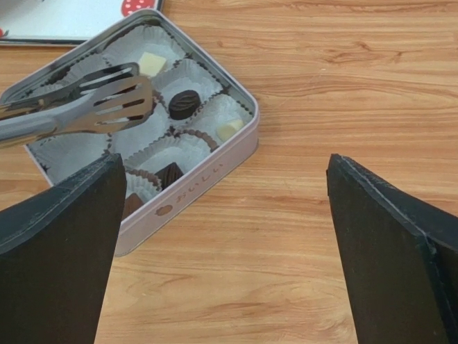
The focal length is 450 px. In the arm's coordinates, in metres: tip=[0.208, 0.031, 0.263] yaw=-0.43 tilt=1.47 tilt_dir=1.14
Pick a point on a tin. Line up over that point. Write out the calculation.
Tin: at (190, 194)
Where the gripper would land: (238, 310)
Error right in the image ~ -0.041 m
Error up in the image ~ 0.091 m
Image right, in the arm's axes = (cos(yaw), sin(yaw)) = (cos(-0.43), sin(-0.43)) = (0.909, -0.417)
Image up, in the arm's axes = (-sin(yaw), cos(yaw)) = (0.417, 0.909)
Move = error right * image right + error up * image up = -0.041 * (0.909, -0.417) + 0.091 * (0.417, 0.909) = (0.001, 0.100) m
Goal = tip + move = (0.208, 0.031) + (0.001, 0.100) = (0.209, 0.131) m
Length of the move = sqrt(0.001**2 + 0.100**2) = 0.100 m
Lined up before moving (within 0.02 m)? 0.100 >= 0.02, so no
